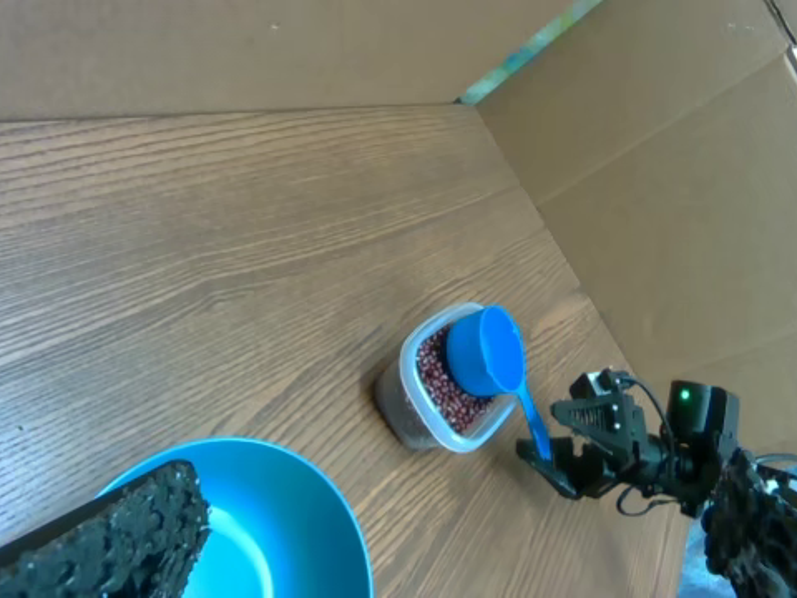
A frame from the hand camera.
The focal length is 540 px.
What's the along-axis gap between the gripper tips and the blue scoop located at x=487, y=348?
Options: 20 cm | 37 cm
37 cm
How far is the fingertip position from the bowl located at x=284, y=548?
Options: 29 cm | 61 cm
29 cm
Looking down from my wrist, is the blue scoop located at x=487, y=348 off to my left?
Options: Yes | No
No
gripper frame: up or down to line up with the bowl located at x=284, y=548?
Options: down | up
down
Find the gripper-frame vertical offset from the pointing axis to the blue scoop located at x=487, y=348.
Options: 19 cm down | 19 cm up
19 cm down
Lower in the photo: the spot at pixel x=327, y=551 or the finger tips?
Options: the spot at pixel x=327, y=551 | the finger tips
the spot at pixel x=327, y=551
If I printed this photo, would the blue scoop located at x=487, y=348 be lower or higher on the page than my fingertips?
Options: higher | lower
higher
